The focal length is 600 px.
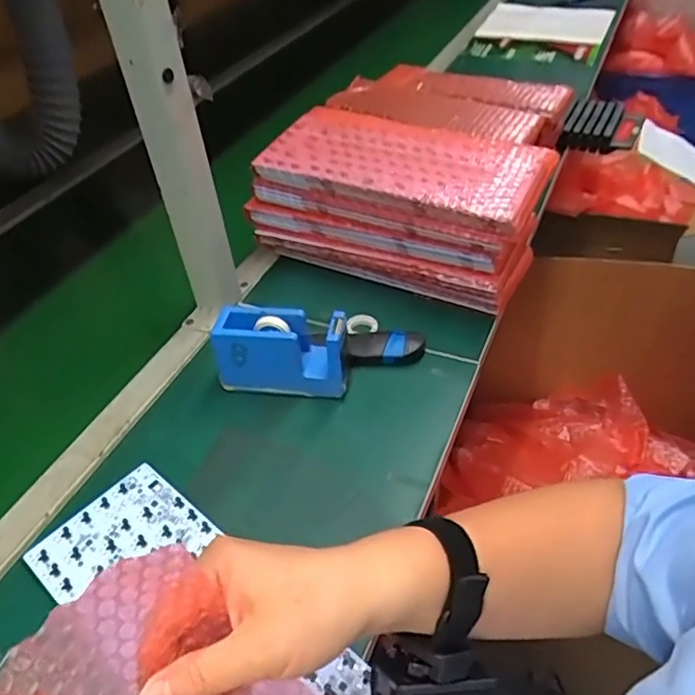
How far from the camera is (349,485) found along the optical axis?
21.45 inches

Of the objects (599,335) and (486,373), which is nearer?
(599,335)

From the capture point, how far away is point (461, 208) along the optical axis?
2.035ft

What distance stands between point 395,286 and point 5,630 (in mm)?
515

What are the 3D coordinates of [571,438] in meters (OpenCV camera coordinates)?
(0.441, 0.180, 1.184)

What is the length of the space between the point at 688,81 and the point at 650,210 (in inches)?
33.25

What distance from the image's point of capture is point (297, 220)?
0.732 m

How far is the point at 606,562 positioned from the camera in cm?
38.2

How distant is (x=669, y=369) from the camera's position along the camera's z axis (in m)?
1.100

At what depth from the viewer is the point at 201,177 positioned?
61.6 cm

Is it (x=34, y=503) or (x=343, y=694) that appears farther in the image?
(x=34, y=503)

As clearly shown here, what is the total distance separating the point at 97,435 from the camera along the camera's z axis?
0.596 metres

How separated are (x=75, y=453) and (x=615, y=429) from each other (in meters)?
0.985

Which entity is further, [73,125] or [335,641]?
[73,125]

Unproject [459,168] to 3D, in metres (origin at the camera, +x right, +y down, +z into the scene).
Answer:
(0.125, -0.198, 0.668)

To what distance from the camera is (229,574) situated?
0.297 metres

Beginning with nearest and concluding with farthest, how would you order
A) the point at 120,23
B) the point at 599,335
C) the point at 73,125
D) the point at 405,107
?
the point at 120,23 < the point at 405,107 < the point at 73,125 < the point at 599,335

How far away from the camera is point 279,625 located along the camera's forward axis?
0.280m

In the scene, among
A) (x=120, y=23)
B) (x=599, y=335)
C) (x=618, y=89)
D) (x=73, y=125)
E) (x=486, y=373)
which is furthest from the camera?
(x=618, y=89)

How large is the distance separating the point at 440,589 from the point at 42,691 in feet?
0.633

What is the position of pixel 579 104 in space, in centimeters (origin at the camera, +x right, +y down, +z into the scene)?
(38.4, -40.3, 99.8)

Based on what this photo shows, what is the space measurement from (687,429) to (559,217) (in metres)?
0.659

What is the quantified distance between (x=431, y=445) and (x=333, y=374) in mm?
116
